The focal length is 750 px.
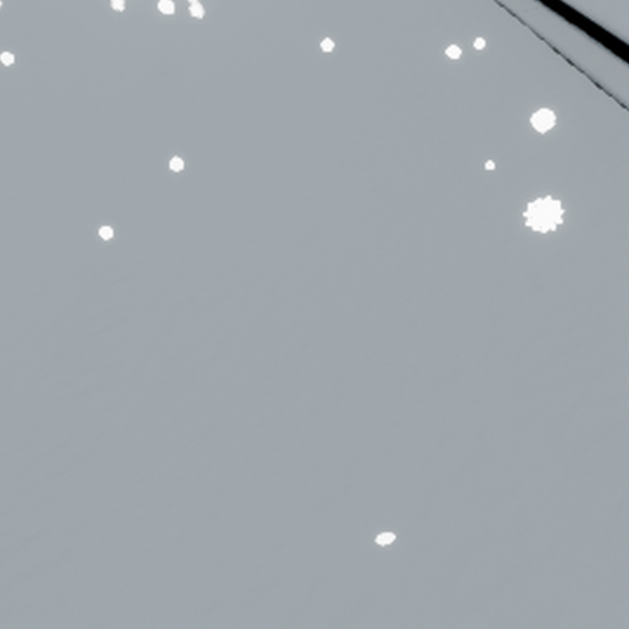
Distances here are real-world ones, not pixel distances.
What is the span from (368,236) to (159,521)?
261cm

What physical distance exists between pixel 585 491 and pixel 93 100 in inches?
322

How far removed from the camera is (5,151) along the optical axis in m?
8.61

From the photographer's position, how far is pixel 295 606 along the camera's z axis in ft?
9.64

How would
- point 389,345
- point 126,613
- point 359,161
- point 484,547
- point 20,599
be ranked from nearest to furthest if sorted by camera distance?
1. point 484,547
2. point 126,613
3. point 20,599
4. point 389,345
5. point 359,161

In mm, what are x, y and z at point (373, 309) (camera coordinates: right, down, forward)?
(382, -13, 4586)

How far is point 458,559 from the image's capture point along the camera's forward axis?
9.57 ft

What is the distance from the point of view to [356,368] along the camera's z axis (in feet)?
13.5

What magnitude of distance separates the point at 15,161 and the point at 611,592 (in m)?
7.36

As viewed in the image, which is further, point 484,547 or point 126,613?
point 126,613

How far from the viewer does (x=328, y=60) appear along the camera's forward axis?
935cm

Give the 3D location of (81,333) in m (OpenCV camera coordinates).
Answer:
(-1.41, 0.15, 5.14)

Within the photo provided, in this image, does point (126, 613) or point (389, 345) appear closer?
point (126, 613)

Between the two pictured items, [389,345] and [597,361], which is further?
[389,345]

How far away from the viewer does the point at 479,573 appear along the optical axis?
2833 millimetres

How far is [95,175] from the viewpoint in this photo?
753 cm

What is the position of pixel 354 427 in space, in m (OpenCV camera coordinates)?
(0.22, 0.57, 3.73)

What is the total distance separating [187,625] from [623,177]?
4249 mm

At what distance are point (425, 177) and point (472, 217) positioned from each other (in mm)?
861

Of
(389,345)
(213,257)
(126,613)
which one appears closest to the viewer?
(126,613)

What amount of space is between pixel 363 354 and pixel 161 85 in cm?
646

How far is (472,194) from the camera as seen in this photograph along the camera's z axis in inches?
221

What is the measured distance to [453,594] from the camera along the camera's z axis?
2.78 metres
